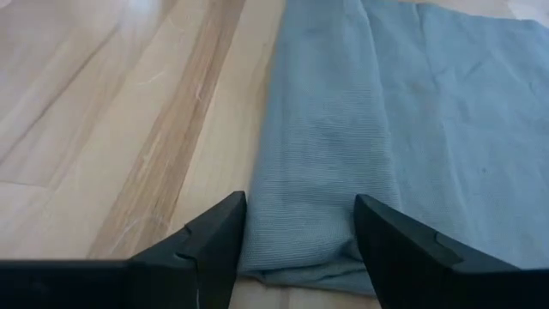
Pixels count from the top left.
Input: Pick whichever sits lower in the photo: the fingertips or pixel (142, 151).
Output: The fingertips.
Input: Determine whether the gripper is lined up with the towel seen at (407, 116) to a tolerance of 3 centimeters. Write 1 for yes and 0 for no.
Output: 0
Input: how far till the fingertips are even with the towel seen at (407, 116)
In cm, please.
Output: 5.1 centimeters.
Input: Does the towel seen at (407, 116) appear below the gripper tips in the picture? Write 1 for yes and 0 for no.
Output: 0.
